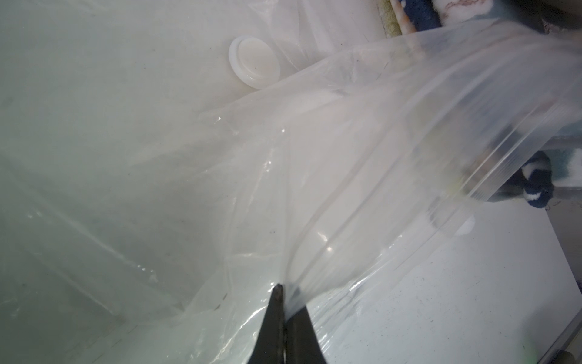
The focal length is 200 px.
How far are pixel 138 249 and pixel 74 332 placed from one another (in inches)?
1.96

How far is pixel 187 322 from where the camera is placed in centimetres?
14.1

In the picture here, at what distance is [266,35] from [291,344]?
0.841ft

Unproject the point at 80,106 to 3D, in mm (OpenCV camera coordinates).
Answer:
(-150, -50, 146)

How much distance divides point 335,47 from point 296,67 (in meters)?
0.076

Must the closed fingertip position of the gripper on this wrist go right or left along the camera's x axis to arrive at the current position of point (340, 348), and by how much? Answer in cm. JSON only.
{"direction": "right", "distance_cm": 4.6}

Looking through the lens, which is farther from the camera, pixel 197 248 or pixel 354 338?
pixel 354 338

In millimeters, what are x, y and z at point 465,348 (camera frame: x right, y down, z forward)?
(210, 187, 241)

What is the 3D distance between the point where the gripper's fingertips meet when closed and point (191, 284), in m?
0.090

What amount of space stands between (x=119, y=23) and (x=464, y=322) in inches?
18.32

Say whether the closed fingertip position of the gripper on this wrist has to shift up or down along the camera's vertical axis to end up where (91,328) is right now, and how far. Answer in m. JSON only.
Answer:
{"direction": "down", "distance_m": 0.033}

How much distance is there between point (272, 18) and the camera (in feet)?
0.767

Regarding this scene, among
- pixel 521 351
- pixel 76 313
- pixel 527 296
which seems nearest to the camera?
pixel 76 313

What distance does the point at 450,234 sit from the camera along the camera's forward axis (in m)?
0.277

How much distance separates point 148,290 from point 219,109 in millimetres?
141

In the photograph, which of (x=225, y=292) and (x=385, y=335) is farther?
(x=385, y=335)

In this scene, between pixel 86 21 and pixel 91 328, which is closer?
pixel 91 328

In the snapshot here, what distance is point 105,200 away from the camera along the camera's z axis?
0.139 meters

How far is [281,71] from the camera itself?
8.72 inches

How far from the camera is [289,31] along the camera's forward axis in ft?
0.788

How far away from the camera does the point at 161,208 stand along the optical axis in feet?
0.493

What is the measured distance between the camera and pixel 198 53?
18.9 centimetres

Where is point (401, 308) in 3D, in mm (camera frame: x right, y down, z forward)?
(121, 129, 218)

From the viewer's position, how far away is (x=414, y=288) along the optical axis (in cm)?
23.2

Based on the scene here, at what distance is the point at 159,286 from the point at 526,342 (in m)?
0.474

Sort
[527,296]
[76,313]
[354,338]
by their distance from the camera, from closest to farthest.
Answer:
1. [76,313]
2. [354,338]
3. [527,296]

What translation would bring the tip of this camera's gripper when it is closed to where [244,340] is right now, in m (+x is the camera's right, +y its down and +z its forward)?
(-0.033, 0.062, 0.057)
